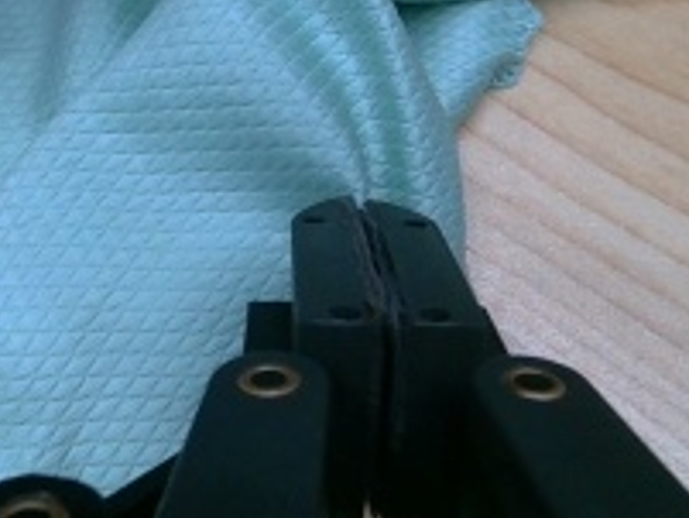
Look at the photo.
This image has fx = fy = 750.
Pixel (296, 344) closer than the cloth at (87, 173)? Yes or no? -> yes
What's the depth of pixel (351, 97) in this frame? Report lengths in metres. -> Close to 0.111m.
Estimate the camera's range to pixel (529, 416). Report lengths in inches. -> It's 2.6in away.
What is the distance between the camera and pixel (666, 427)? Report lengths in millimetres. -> 114mm, roughly.
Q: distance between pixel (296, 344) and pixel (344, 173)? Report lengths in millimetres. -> About 34mm, straight-line.
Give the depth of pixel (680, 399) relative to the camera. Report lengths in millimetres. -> Depth: 116mm.
